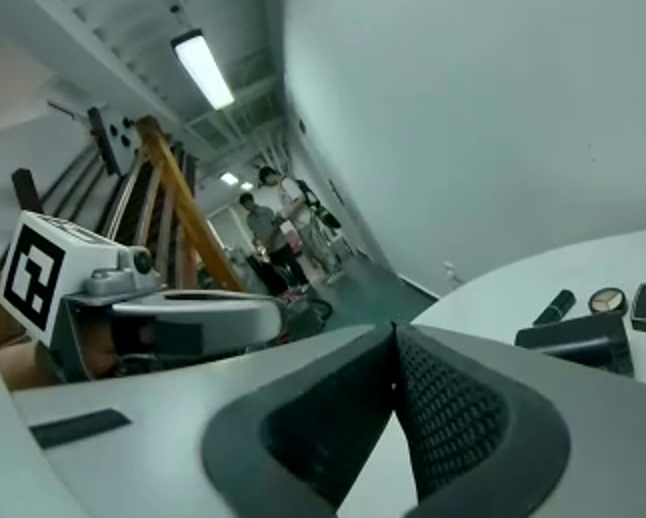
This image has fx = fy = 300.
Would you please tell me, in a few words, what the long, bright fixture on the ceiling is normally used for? Lighting the room
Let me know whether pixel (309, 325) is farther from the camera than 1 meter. Yes
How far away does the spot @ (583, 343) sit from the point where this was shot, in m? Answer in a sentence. The scene depth at the spot @ (583, 343) is 0.23 meters.
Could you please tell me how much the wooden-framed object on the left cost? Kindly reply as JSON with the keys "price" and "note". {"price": null, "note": "The price can't be told from the photo."}
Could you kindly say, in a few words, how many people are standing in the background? Two people
